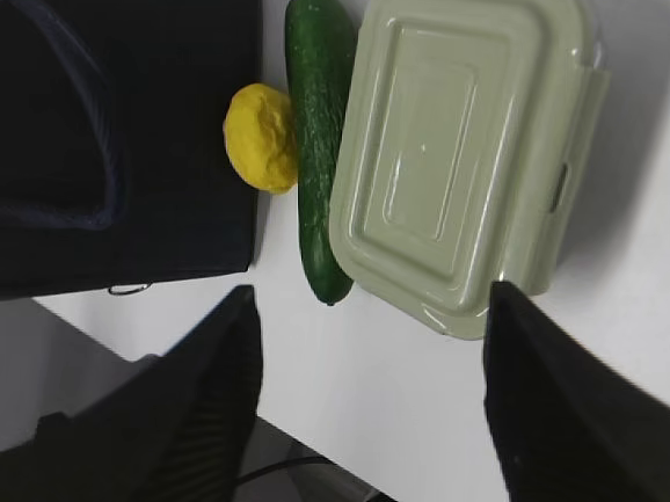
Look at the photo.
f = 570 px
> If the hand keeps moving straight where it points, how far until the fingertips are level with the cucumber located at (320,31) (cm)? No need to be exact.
20 cm.
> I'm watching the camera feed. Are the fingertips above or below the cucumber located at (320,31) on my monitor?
Below.
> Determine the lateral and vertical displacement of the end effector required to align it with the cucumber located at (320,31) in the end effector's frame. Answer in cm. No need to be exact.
2 cm left, 3 cm up.
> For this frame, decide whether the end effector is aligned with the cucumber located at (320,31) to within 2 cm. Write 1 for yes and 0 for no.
0
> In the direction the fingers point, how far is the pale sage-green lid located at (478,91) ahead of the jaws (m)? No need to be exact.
0.10 m.
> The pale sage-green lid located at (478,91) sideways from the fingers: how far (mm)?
42 mm right.
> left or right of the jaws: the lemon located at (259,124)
Left.
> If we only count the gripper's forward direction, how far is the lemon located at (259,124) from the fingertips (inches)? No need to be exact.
9 in.
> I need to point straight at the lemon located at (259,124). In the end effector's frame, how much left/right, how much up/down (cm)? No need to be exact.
6 cm left, 2 cm down.
